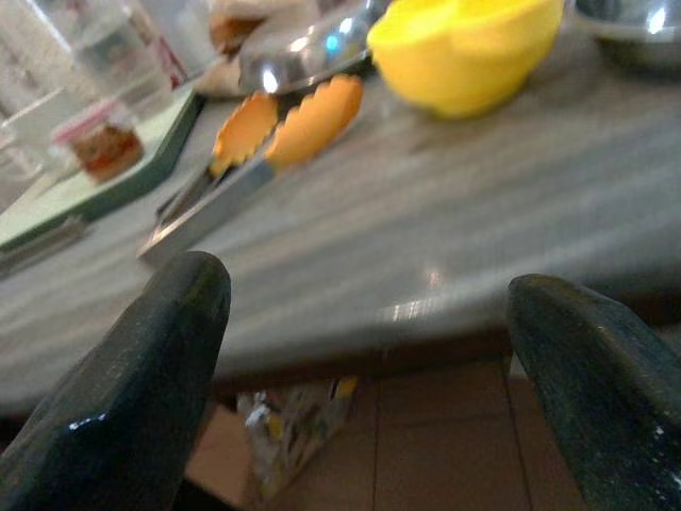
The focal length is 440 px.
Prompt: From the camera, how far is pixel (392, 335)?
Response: 0.160 m

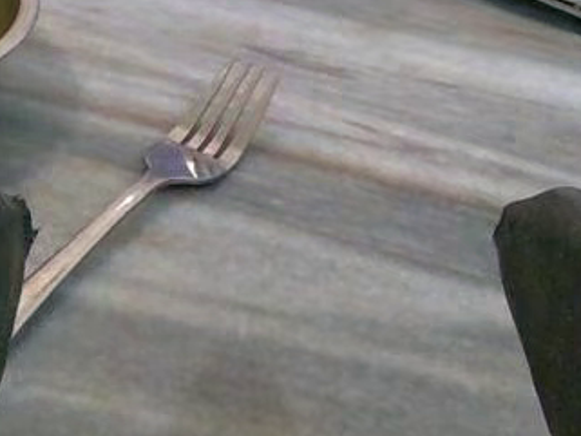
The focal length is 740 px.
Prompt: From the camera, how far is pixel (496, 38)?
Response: 0.341 m

